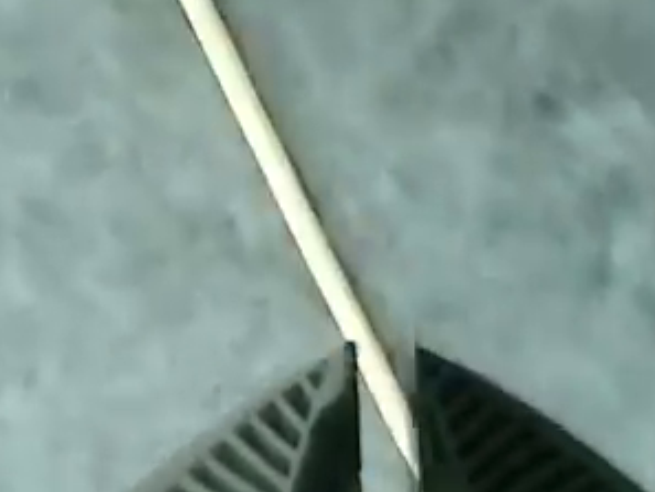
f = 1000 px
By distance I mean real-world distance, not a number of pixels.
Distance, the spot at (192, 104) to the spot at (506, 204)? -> About 61 millimetres.
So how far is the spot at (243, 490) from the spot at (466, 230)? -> About 88 millimetres.
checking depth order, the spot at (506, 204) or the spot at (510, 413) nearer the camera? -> The spot at (510, 413).
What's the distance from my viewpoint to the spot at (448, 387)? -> About 118 millimetres.
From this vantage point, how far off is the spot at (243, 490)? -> About 101 millimetres.
